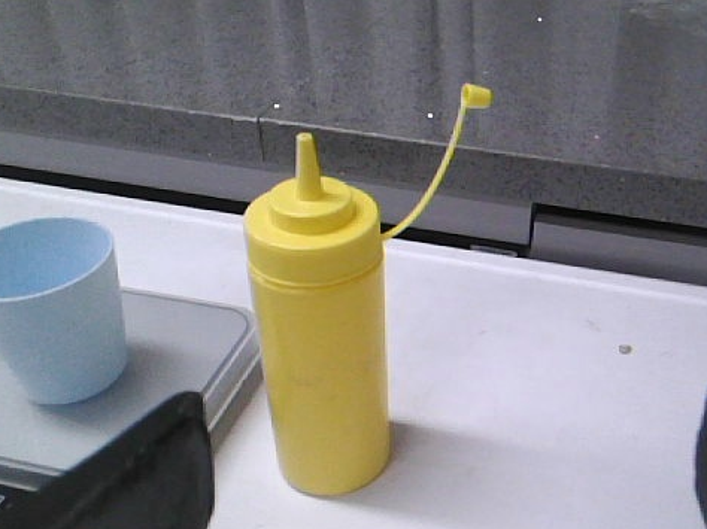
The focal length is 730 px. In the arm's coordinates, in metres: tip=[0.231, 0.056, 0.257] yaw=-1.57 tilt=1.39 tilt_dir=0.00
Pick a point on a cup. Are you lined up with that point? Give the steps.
Cup: pixel (51, 304)
Spot straight below the gripper: below the picture
Gap right in the picture ≈ -0.193 m
Gap up in the picture ≈ 0.199 m
Picture right, in the arm's axes = (cos(yaw), sin(yaw)) = (cos(-1.57), sin(-1.57)) = (0.001, -1.000)
Picture up, in the arm's axes = (-sin(yaw), cos(yaw)) = (1.000, 0.001)
Move = gap right * picture right + gap up * picture up = -0.193 * (0.001, -1.000) + 0.199 * (1.000, 0.001) = (0.199, 0.193) m
Target = tip + move = (0.231, 0.056) + (0.199, 0.193) = (0.430, 0.249) m
Distance to move = sqrt(0.199^2 + 0.193^2) = 0.277 m
Lined up (within 0.02 m)? 0.277 >= 0.02, so no
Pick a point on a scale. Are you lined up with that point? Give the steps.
Scale: pixel (197, 346)
Spot straight below the gripper: below the picture
Gap right in the picture ≈ -0.158 m
Gap up in the picture ≈ 0.263 m
Picture right, in the arm's axes = (cos(yaw), sin(yaw)) = (cos(-1.57), sin(-1.57)) = (0.001, -1.000)
Picture up, in the arm's axes = (-sin(yaw), cos(yaw)) = (1.000, 0.001)
Move = gap right * picture right + gap up * picture up = -0.158 * (0.001, -1.000) + 0.263 * (1.000, 0.001) = (0.263, 0.158) m
Target = tip + move = (0.231, 0.056) + (0.263, 0.158) = (0.494, 0.214) m
Distance to move = sqrt(0.263^2 + 0.158^2) = 0.307 m
Lined up (within 0.02 m)? 0.307 >= 0.02, so no
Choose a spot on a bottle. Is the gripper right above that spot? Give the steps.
Bottle: pixel (313, 230)
Spot straight below the gripper: below the picture
Gap right in the picture ≈ -0.065 m
Gap up in the picture ≈ 0.192 m
Picture right, in the arm's axes = (cos(yaw), sin(yaw)) = (cos(-1.57), sin(-1.57)) = (0.001, -1.000)
Picture up, in the arm's axes = (-sin(yaw), cos(yaw)) = (1.000, 0.001)
Move = gap right * picture right + gap up * picture up = -0.065 * (0.001, -1.000) + 0.192 * (1.000, 0.001) = (0.192, 0.065) m
Target = tip + move = (0.231, 0.056) + (0.192, 0.065) = (0.423, 0.121) m
Distance to move = sqrt(0.192^2 + 0.065^2) = 0.203 m
Lined up (within 0.02 m)? 0.203 >= 0.02, so no
